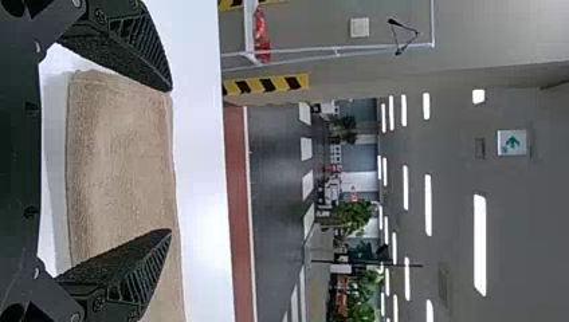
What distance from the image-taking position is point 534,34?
5.739ft

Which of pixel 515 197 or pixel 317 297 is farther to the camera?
pixel 317 297

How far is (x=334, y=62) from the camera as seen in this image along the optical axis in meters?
2.019

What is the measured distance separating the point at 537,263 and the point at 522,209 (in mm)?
490

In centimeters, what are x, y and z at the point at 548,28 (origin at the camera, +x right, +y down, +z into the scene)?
(158.2, -78.8, 173.3)

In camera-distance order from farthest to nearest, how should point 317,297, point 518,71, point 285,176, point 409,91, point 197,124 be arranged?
point 317,297 → point 285,176 → point 409,91 → point 518,71 → point 197,124

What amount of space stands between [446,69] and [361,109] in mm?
8389

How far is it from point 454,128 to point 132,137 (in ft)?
16.759

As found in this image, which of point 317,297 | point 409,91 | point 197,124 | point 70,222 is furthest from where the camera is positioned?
point 317,297

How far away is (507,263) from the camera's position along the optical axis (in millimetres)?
3090

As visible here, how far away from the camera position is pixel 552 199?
93.76 inches

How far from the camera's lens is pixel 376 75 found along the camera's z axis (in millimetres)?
1975

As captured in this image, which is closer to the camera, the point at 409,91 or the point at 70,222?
the point at 70,222

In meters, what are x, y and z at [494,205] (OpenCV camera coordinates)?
(2.426, 0.534, 3.330)

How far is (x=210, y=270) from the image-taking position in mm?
541

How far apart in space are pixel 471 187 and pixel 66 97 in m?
4.618

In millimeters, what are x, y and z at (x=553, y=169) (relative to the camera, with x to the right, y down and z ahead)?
(2201, 81, 2357)

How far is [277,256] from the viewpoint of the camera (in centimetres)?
437.4

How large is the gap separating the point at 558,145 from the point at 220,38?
2786 mm

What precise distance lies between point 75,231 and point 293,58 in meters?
1.972

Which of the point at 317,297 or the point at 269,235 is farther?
the point at 317,297

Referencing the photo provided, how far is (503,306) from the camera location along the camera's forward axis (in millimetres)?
3201

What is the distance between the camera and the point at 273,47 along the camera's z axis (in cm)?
211.8
